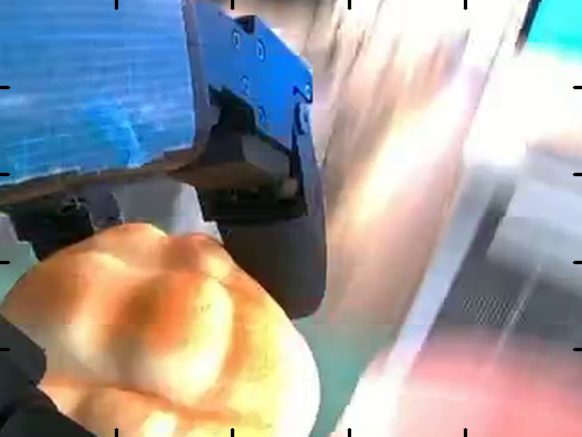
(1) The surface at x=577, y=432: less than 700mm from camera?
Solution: Yes.
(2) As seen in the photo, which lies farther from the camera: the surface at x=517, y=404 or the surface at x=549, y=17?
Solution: The surface at x=549, y=17.
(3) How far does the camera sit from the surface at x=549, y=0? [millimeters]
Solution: 1107mm.
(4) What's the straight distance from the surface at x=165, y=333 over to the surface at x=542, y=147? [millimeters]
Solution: 1018mm.
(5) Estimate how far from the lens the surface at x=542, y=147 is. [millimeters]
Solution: 1043mm.
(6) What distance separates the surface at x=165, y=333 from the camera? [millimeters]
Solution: 110mm.
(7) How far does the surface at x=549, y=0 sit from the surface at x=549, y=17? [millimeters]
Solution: 25mm.
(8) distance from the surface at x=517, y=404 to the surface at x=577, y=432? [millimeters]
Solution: 29mm.
